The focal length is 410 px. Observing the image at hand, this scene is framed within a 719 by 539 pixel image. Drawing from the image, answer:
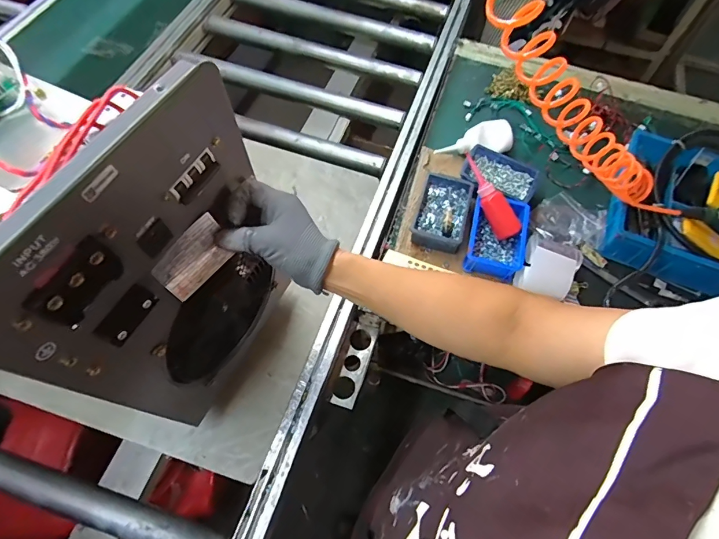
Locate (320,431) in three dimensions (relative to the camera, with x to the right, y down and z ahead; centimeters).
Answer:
(-12.2, 51.8, 132.7)

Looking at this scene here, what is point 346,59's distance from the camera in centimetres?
104.3

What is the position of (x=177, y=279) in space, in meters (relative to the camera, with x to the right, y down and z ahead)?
(-0.171, 0.009, 0.403)

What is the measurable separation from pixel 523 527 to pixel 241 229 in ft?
1.071

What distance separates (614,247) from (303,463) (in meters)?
1.065

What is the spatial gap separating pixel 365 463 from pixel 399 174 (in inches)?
37.69

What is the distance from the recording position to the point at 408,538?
0.290 meters

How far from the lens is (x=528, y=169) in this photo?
79.4cm

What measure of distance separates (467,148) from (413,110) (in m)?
0.172

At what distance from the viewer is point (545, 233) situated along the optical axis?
0.775m

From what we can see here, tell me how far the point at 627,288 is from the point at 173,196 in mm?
755

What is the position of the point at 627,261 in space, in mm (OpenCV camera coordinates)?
(506, -16, 735)

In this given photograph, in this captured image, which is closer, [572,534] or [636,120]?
[572,534]

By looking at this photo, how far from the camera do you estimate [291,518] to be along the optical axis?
1191mm

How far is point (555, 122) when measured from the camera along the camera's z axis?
57.8 cm

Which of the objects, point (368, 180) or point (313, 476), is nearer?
point (368, 180)

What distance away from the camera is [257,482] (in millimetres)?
613

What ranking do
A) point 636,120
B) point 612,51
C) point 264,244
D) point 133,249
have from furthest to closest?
point 612,51 > point 636,120 > point 264,244 > point 133,249

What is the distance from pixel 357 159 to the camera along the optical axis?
0.895m

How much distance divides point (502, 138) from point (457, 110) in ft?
0.476

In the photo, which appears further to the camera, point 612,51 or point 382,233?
point 612,51

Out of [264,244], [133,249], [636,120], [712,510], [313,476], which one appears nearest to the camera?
[712,510]

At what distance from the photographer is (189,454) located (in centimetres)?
62.8
